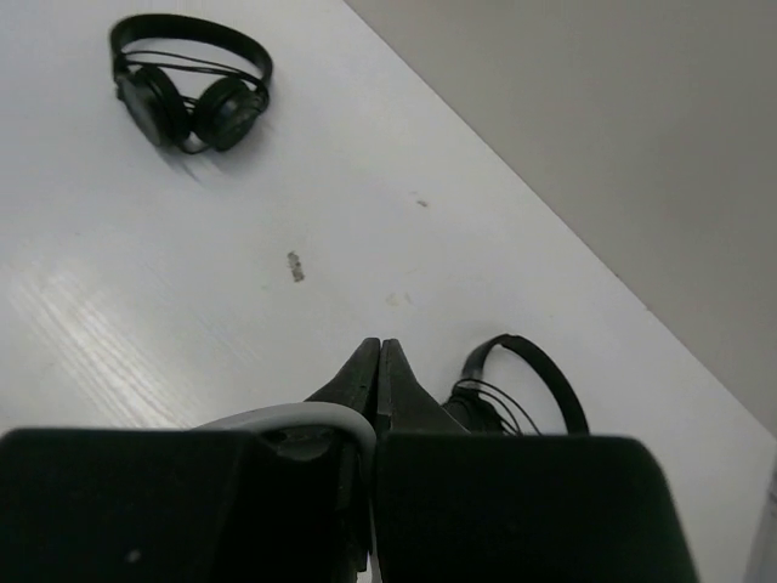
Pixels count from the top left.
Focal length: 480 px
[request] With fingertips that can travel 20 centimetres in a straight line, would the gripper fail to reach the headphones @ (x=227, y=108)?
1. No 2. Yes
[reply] 2. Yes
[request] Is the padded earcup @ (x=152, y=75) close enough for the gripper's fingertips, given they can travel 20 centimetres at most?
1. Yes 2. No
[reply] 2. No
